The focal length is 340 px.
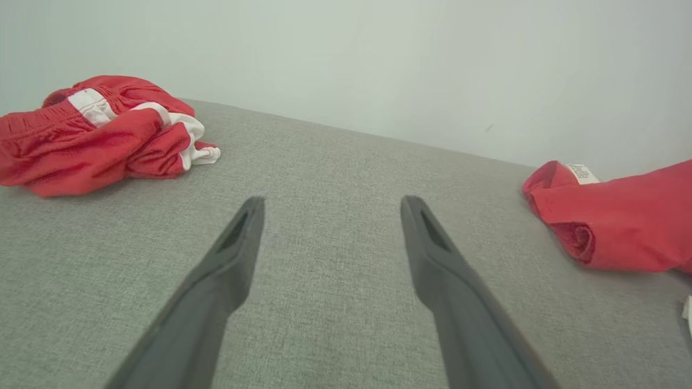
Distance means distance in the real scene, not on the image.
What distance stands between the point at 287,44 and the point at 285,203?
38.2 cm

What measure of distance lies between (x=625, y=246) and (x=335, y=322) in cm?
23.4

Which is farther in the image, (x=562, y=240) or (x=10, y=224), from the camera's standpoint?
(x=562, y=240)

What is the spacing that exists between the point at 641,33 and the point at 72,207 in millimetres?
781

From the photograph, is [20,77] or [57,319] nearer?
[57,319]

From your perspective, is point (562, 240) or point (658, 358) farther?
point (562, 240)

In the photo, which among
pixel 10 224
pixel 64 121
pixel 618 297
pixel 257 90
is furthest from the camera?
pixel 257 90

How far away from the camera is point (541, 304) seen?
24.3cm

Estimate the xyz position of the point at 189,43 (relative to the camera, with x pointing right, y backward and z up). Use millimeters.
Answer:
(-270, -559, 261)

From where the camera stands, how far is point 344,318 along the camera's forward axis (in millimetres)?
205

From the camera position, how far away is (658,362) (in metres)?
0.222

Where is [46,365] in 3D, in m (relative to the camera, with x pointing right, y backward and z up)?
(-0.150, -0.151, -0.086)

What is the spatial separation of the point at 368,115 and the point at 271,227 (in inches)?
16.04

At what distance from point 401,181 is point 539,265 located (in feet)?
0.464

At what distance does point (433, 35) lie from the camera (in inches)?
21.42

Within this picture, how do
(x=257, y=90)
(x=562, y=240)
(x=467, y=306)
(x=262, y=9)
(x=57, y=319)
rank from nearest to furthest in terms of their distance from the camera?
(x=467, y=306) < (x=57, y=319) < (x=562, y=240) < (x=262, y=9) < (x=257, y=90)

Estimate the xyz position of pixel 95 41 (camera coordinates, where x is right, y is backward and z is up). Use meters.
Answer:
(-0.447, -0.558, 0.273)

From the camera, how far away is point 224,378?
16.5 cm

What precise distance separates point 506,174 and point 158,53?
59.3 centimetres

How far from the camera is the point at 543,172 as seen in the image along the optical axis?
369mm

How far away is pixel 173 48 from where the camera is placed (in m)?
0.562

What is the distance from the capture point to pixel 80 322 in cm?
17.1

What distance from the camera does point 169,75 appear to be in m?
0.584
